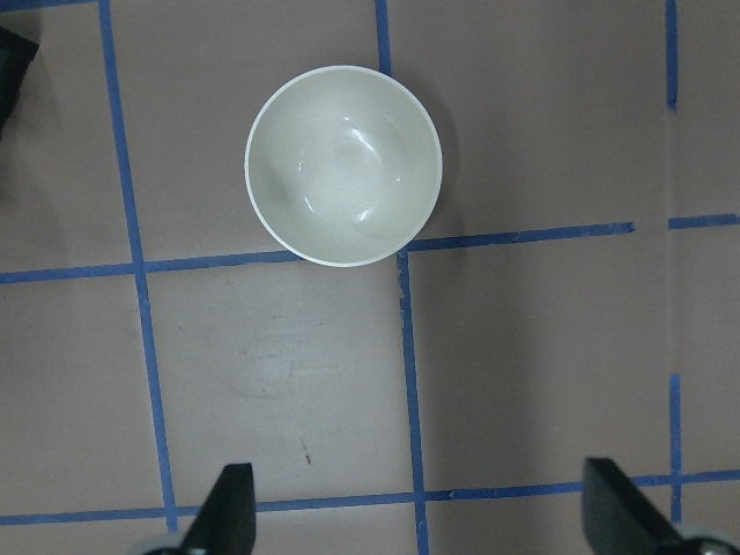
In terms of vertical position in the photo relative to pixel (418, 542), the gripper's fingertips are further up.
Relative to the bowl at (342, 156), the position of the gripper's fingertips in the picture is lower.
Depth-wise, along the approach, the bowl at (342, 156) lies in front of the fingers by 13.2 in.
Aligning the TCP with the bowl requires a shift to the left.
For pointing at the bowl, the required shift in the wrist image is up.
